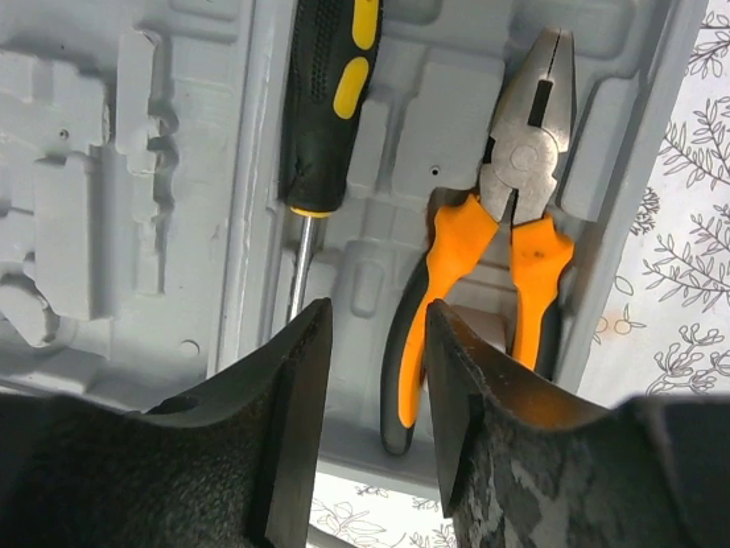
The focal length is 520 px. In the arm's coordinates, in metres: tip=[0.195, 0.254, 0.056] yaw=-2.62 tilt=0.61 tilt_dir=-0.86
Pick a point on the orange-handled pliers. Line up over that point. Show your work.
Orange-handled pliers: at (535, 112)
Where the gripper would land: (393, 268)
Error right in the image: about 0.044 m
Error up in the image: about 0.055 m
Image right, in the arm's axes = (cos(yaw), sin(yaw)) = (cos(-2.62), sin(-2.62)) = (-0.867, -0.498)
Image up, in the arm's axes = (-sin(yaw), cos(yaw)) = (0.498, -0.867)
Move = error right * image right + error up * image up = 0.044 * (-0.867, -0.498) + 0.055 * (0.498, -0.867) = (-0.011, -0.070) m
New position = tip + move = (0.195, 0.254) + (-0.011, -0.070) = (0.184, 0.184) m
Length of the move = sqrt((-0.011)^2 + (-0.070)^2) = 0.071 m
Already lined up (within 0.02 m)? 0.071 >= 0.02, so no
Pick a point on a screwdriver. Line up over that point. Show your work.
Screwdriver: at (338, 13)
Where the gripper would land: (393, 268)
Error right in the image: about -0.014 m
Error up in the image: about 0.083 m
Image right, in the arm's axes = (cos(yaw), sin(yaw)) = (cos(-2.62), sin(-2.62)) = (-0.867, -0.498)
Image up, in the arm's axes = (-sin(yaw), cos(yaw)) = (0.498, -0.867)
Move = error right * image right + error up * image up = -0.014 * (-0.867, -0.498) + 0.083 * (0.498, -0.867) = (0.053, -0.065) m
New position = tip + move = (0.195, 0.254) + (0.053, -0.065) = (0.248, 0.189) m
Length of the move = sqrt(0.053^2 + (-0.065)^2) = 0.084 m
Already lined up (within 0.02 m)? 0.084 >= 0.02, so no
